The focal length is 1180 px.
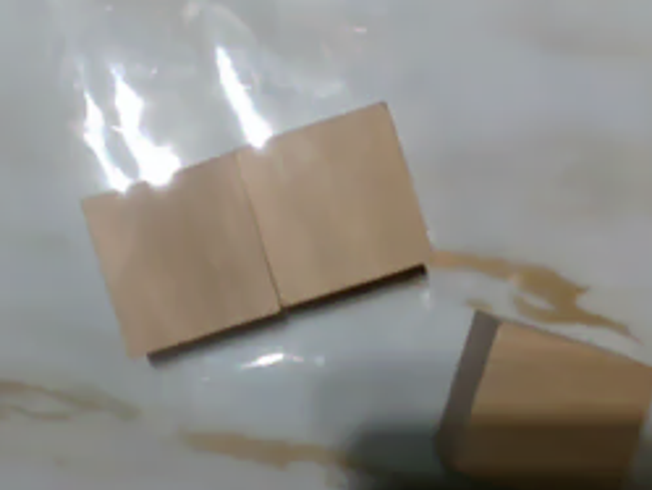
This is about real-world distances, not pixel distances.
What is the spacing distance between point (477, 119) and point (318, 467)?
0.119 metres

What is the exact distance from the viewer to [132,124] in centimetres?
36.7

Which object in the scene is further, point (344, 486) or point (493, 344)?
point (344, 486)

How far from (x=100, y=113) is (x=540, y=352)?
15.2 cm

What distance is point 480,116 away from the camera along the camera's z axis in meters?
0.370

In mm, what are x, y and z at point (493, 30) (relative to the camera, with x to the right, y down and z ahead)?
(51, -65, 371)

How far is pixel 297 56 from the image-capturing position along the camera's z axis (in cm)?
36.9

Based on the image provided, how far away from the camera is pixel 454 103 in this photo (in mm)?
370

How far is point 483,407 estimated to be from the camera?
32.3 centimetres

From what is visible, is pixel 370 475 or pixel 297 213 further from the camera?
pixel 370 475

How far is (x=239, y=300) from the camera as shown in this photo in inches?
12.69

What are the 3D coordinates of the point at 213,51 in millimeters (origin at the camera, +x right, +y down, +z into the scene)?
(-35, -59, 369)

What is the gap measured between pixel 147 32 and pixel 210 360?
10.3cm

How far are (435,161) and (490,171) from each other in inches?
0.68

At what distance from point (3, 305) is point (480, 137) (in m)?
0.157

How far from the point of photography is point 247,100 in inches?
14.51

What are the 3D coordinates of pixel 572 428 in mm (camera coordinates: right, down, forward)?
(67, 50, 322)

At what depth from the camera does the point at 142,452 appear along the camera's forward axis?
0.366 m

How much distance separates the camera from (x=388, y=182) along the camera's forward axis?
0.324 m

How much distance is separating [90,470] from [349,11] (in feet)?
0.536

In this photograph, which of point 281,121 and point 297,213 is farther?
point 281,121
